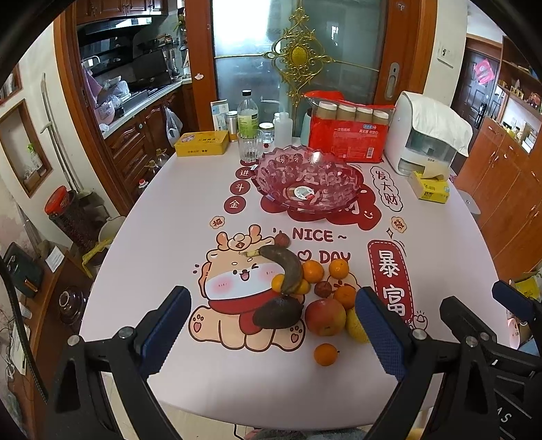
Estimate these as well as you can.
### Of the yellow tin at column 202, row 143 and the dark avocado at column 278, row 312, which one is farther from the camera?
The yellow tin

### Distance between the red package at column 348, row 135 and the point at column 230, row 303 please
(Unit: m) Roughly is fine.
Approximately 0.58 m

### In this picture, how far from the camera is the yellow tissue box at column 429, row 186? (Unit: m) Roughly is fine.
Approximately 0.54 m

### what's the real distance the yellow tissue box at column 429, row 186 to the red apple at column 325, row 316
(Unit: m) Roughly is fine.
Approximately 0.56 m

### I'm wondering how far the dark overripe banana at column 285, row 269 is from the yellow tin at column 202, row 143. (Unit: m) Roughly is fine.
Approximately 0.53 m

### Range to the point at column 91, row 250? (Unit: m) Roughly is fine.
Approximately 1.04 m

